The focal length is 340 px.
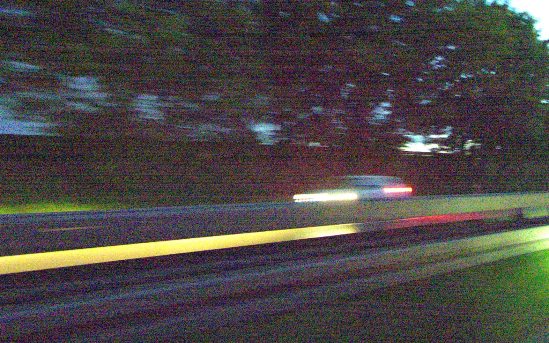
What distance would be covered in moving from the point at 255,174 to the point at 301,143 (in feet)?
12.7

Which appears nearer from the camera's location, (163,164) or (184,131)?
(163,164)

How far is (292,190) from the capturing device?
1971cm

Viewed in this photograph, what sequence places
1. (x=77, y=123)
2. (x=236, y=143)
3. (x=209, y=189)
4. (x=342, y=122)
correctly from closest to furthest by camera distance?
(x=77, y=123) → (x=209, y=189) → (x=236, y=143) → (x=342, y=122)

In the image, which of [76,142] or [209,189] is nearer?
[76,142]

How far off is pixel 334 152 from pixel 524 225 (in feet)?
57.2

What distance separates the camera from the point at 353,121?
76.2ft

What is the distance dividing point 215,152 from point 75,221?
776cm

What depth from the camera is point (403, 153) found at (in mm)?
25321

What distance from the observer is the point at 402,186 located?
13.6 meters

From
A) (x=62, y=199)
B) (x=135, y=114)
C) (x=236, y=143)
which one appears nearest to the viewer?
(x=62, y=199)

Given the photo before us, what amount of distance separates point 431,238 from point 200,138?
14775 millimetres

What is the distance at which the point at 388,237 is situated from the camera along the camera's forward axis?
4514 millimetres

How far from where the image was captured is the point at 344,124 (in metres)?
22.9

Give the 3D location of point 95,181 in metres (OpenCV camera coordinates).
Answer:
(-7.82, 0.41, 14.56)

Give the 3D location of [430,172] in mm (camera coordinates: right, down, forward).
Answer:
(13009, 102, 29617)

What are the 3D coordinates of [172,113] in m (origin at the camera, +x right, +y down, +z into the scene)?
(-4.93, -2.67, 16.25)

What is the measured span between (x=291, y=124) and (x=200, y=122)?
706 cm

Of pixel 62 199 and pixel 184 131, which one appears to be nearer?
pixel 62 199

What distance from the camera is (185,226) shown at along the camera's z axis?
996 centimetres

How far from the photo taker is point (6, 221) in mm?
11333

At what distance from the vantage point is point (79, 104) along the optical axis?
15244 millimetres

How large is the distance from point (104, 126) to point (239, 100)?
606 cm
